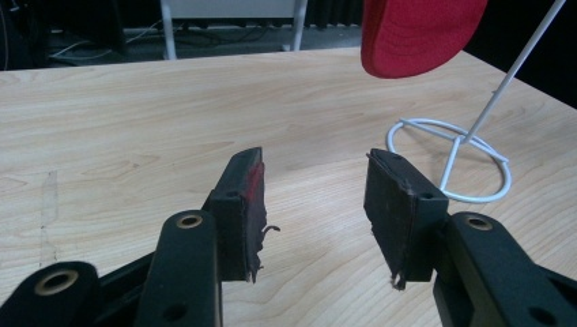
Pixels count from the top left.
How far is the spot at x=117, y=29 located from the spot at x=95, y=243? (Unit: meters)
The 3D distance between the spot at x=117, y=29 and the spot at x=95, y=243 comes to 1.44 meters.
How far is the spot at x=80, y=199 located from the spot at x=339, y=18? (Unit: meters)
The 3D distance between the spot at x=80, y=199 and the spot at x=339, y=18 comes to 2.60 meters.
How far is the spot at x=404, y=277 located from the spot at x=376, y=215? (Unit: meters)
The 3D distance between the spot at x=404, y=277 and the spot at x=376, y=215 comes to 0.02 meters.
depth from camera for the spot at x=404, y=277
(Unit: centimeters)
The camera sees the spot at x=404, y=277 at a depth of 8 centimeters.
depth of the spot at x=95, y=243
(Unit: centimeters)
The range from the camera to the spot at x=95, y=243 is 20 centimeters.
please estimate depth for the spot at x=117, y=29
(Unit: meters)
The distance from the camera to the spot at x=117, y=29 is 1.32 meters.
